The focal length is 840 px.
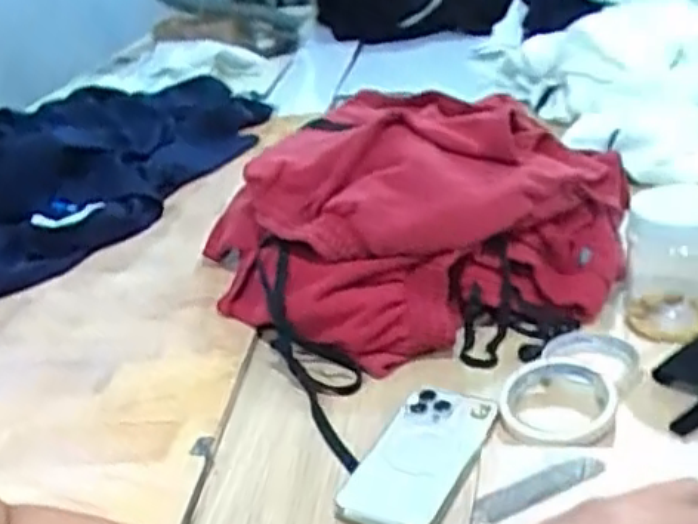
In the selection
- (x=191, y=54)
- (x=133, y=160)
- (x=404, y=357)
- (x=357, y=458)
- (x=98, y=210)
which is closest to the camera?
(x=357, y=458)

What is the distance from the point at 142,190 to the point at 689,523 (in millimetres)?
934

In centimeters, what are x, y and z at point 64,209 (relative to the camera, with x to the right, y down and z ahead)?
(-35.3, -6.5, 105.5)

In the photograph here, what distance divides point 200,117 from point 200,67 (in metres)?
0.321

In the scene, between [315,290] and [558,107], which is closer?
[315,290]

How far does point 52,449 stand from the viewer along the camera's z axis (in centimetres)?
75.7

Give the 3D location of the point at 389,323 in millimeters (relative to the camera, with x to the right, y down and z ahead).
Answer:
(37, 56, 766)

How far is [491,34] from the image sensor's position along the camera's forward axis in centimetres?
158.6

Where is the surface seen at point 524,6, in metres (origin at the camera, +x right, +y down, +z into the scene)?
(0.371, -0.541, 1.755)

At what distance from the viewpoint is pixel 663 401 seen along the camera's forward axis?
0.702 m

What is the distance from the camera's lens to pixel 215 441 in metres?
0.707

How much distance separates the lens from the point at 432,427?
68.9cm

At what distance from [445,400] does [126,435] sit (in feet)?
0.908

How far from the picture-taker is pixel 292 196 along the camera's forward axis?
84.8 cm

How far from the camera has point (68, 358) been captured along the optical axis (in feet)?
2.764

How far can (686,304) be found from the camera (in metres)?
0.810

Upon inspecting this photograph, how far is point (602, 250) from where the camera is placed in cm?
81.9

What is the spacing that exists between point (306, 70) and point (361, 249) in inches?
49.09

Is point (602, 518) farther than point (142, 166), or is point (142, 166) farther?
point (142, 166)

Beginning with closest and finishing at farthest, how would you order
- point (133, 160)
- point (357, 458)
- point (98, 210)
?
point (357, 458) < point (98, 210) < point (133, 160)

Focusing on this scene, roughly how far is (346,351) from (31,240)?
48.6 cm

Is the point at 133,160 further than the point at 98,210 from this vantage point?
Yes

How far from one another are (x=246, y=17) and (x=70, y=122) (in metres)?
0.693
